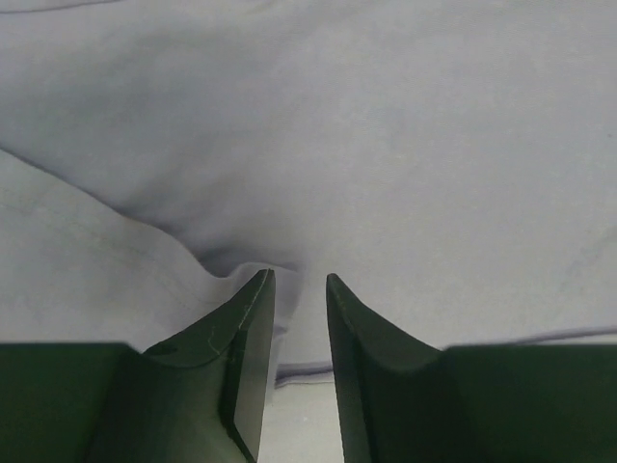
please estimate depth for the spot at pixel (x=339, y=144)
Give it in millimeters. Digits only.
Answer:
163
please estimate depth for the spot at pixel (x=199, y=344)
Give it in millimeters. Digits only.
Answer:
77
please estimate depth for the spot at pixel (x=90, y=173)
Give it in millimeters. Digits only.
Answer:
149
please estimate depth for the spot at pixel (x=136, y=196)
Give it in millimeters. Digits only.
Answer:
155
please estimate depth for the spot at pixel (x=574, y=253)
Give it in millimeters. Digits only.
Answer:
202
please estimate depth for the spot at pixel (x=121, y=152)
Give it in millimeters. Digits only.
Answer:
149
